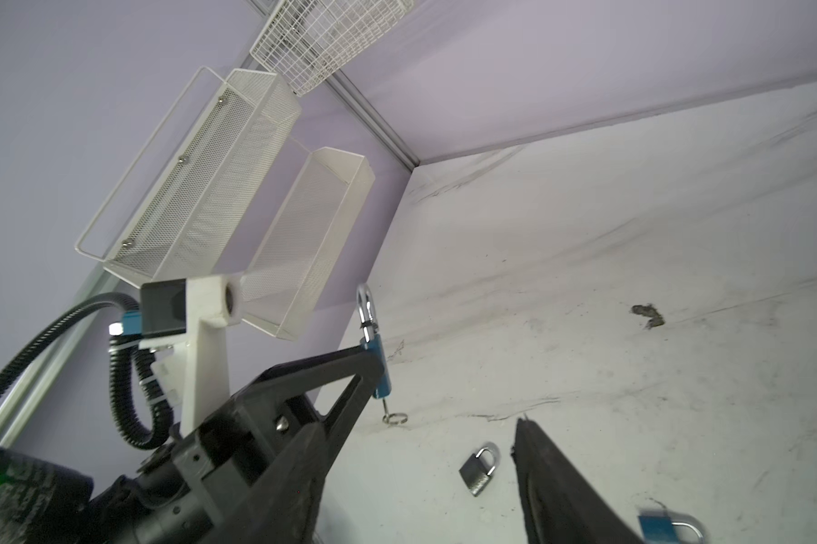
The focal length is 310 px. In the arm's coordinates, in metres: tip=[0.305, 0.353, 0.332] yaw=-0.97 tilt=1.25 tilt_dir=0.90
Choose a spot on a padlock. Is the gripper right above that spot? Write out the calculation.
Padlock: at (477, 473)
Going straight down, the gripper lands at: (638, 491)
Gap right in the picture ≈ -0.158 m
Gap up in the picture ≈ 0.023 m
Picture right, in the arm's axes = (cos(yaw), sin(yaw)) = (cos(-0.97), sin(-0.97)) = (0.565, -0.825)
Picture up, in the arm's axes = (-sin(yaw), cos(yaw)) = (0.825, 0.565)
Move = gap right × picture right + gap up × picture up = -0.158 × (0.565, -0.825) + 0.023 × (0.825, 0.565) = (-0.070, 0.143) m
Target = tip + move = (0.305, 0.353) + (-0.070, 0.143) = (0.235, 0.496) m
Distance to move = √((-0.070)² + 0.143²) = 0.159 m
Lined up (within 0.02 m)? 0.159 ≥ 0.02, so no
